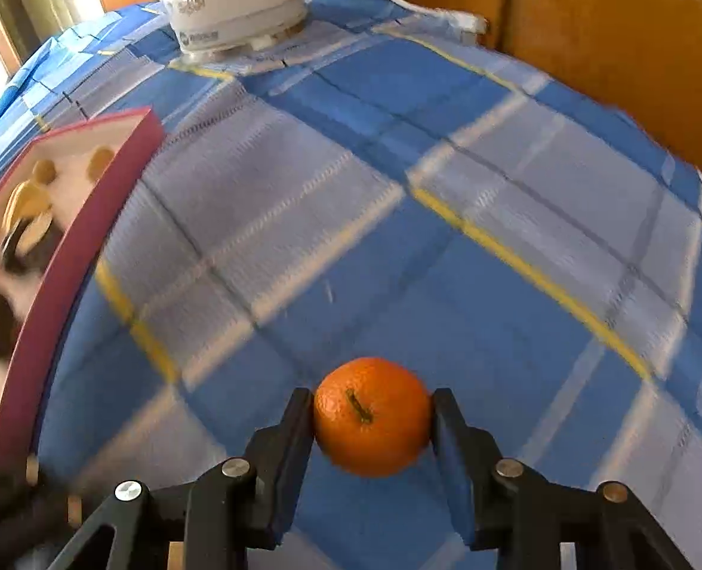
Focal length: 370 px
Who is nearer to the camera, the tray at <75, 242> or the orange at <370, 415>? orange
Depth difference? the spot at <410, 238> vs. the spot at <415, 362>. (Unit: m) 0.029
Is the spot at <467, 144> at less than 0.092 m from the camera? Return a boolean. False
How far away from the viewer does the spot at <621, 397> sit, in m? 0.132
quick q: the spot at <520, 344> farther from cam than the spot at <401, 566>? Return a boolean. True
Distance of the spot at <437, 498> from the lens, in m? 0.124
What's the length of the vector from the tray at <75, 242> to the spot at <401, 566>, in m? 0.228
